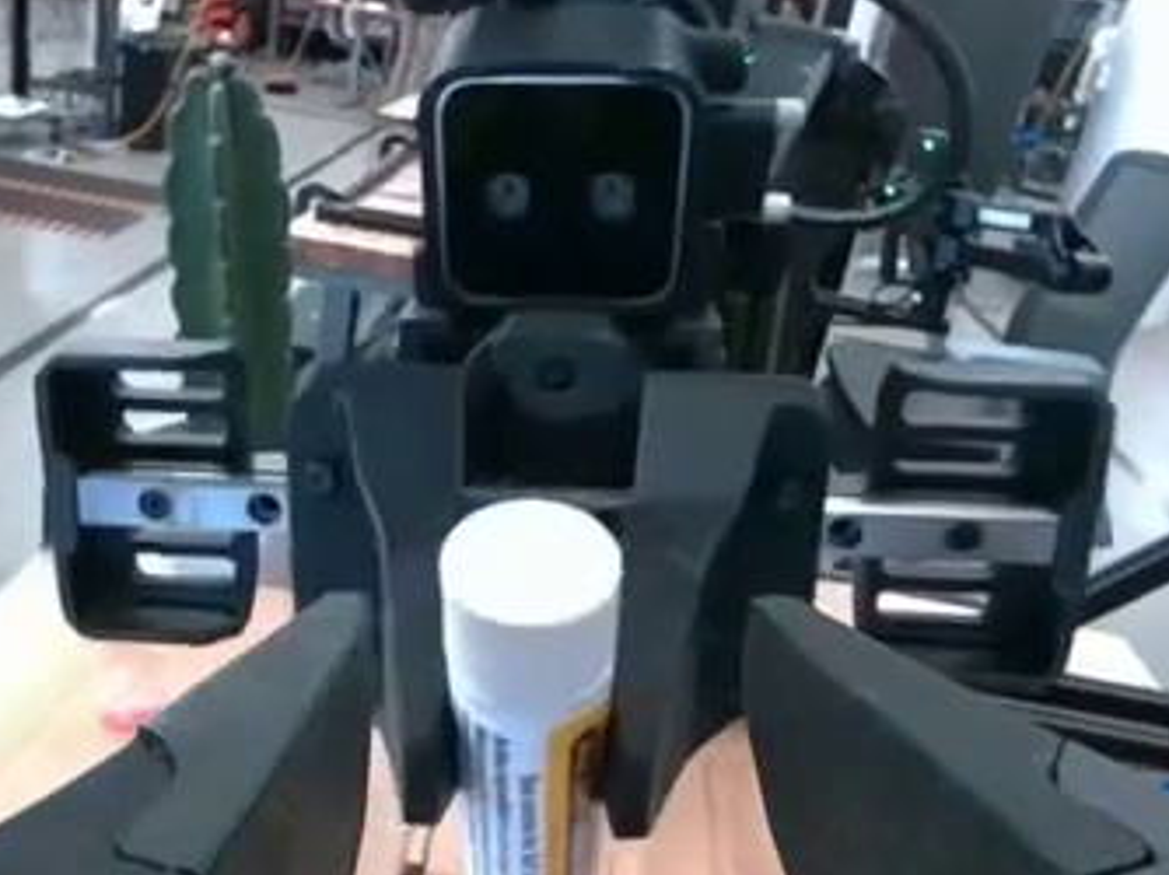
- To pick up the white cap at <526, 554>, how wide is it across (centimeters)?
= 1.9
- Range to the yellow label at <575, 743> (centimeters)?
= 13.3
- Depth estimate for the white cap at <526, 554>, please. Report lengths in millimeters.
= 126
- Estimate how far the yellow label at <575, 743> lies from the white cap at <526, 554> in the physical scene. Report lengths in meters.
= 0.025
